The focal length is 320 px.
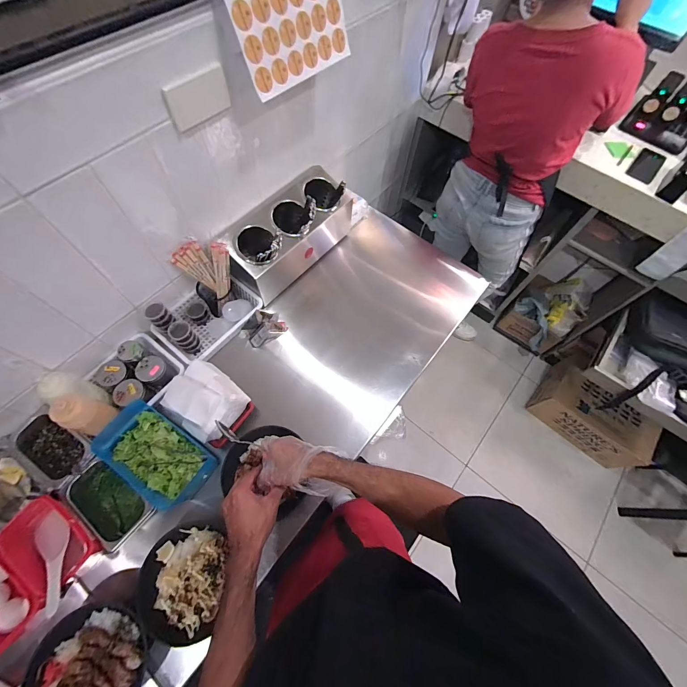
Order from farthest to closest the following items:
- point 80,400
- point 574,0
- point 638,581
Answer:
point 638,581 > point 574,0 > point 80,400

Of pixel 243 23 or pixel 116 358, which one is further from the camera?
pixel 116 358

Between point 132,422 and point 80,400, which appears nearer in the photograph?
point 80,400

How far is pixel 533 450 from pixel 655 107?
1414 mm

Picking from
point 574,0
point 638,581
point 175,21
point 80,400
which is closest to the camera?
point 175,21

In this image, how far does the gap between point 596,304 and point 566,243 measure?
0.540m

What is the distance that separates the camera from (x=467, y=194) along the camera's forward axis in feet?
3.649

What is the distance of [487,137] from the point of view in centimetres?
93.5

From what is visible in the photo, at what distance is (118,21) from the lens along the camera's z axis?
0.436m

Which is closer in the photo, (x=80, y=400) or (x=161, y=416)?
(x=80, y=400)

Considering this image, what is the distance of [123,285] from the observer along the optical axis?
0.684 metres

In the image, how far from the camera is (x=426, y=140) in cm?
137.2

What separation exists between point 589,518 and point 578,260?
1.243 metres

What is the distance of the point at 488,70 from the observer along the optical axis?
830mm

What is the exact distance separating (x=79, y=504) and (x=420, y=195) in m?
1.680

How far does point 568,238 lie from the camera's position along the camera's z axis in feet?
3.991

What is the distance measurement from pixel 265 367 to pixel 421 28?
42.70 inches

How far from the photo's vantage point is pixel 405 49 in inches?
37.44

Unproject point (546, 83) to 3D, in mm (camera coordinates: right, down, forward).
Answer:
(484, -618, 756)

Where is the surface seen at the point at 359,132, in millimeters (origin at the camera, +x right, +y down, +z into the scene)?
(51, -675, 1014)

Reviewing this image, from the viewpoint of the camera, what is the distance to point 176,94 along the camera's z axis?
0.540 meters

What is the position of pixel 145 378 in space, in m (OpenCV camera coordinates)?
(-0.456, 0.081, 0.732)

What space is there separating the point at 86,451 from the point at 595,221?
171.6 centimetres
